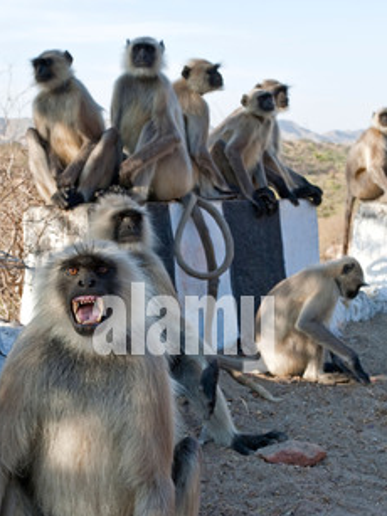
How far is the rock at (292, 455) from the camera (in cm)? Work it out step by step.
Edge pixels: (259, 450), (325, 458)
True size ≈ 31.2 cm
Size in the image = sqrt((325 - 259)^2 + (458 - 450)^2) = 66 px
Focal length ≈ 910 px
Depth = focal length * true size / size in the image = 910 * 31.2 / 66 = 430.2 cm
